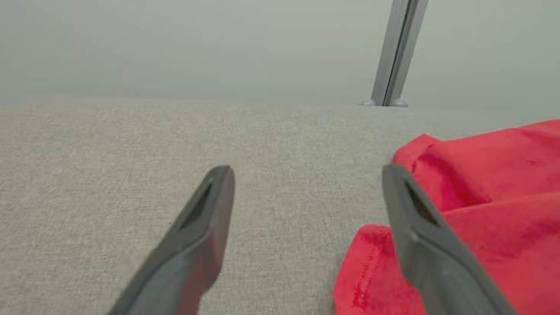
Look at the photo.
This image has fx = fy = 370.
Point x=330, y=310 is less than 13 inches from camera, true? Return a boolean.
True
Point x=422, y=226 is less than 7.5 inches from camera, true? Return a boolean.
True
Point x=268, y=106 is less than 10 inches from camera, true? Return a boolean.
False
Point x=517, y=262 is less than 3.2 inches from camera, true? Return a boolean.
False
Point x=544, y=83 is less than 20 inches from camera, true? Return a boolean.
False
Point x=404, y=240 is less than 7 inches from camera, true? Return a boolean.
True
